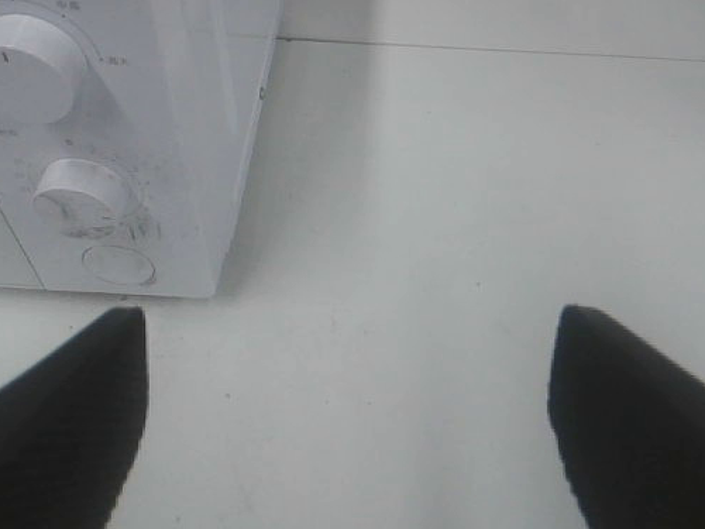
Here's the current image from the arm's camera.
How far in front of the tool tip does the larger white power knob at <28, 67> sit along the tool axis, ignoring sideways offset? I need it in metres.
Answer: The larger white power knob at <28, 67> lies ahead of the gripper tips, along the gripper axis, by 0.143 metres.
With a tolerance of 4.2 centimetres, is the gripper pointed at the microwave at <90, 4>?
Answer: no
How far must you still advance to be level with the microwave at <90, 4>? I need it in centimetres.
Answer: Along where the gripper points, the separation between its tips and the microwave at <90, 4> is 15.0 centimetres.
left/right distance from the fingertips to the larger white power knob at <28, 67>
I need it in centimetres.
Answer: To be in line with the larger white power knob at <28, 67>, the fingertips should slide 10.9 centimetres left.
